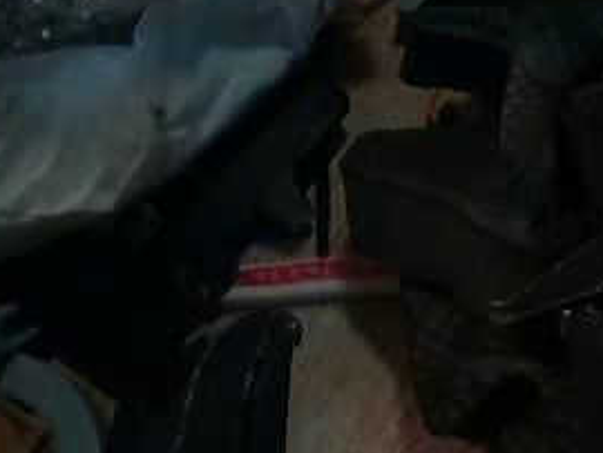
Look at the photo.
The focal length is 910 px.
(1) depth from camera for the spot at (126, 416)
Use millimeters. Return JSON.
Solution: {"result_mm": 190}
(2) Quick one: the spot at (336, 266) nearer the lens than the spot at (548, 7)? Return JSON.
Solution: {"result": false}
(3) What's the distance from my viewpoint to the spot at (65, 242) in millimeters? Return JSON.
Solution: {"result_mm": 197}
